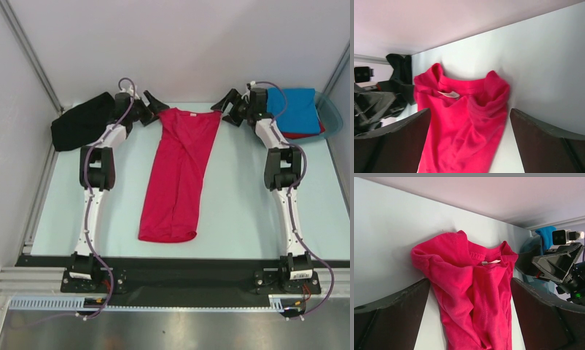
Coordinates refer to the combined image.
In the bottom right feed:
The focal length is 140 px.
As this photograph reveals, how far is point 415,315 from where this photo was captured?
0.112 m

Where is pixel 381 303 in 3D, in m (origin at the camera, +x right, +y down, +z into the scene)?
(-0.051, 0.023, 0.081)

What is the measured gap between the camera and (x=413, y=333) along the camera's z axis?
10.9cm

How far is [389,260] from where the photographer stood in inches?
5.08

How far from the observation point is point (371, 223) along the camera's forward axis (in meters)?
0.119

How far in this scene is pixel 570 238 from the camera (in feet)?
1.207

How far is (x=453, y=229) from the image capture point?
0.665 feet

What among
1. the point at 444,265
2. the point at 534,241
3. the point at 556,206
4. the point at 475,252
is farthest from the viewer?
the point at 534,241

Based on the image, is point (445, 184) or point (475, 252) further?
point (475, 252)

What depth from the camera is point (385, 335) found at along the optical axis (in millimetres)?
73

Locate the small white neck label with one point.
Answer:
(497, 261)

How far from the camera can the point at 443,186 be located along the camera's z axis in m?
0.165

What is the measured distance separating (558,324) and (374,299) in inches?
5.19

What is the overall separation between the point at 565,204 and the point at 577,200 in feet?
0.079

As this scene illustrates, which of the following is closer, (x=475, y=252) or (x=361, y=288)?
(x=361, y=288)

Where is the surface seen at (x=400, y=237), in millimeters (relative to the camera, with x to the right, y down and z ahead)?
(-70, -27, 138)

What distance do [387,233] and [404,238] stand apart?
17 millimetres

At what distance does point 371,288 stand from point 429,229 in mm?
88
